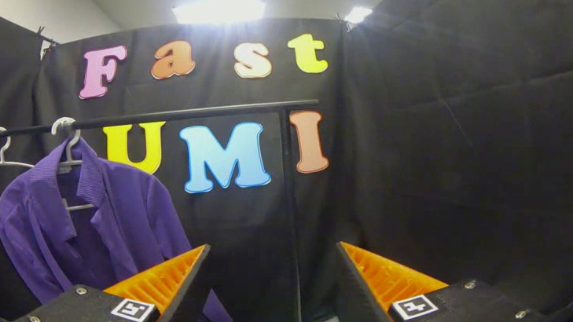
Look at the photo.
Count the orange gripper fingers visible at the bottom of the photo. Two
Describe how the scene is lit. Bright overhead ceiling lights
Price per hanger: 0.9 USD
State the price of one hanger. 0.9 USD
Distance from the shirt at (100,230) to the spot at pixel (187,170), in centimetres? 68.0 centimetres.
Length of the straight line joining the spot at pixel (323,287) and the spot at pixel (333,182), in centimetres? 63.6 centimetres.
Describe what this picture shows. A purple jacket hangs on a dark clothes rack in front of a black curtain with colourful letters reading "Fast UMI", with two orange gripper fingers in the foreground.
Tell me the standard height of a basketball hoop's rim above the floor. 10 feet (about 3.05 m)
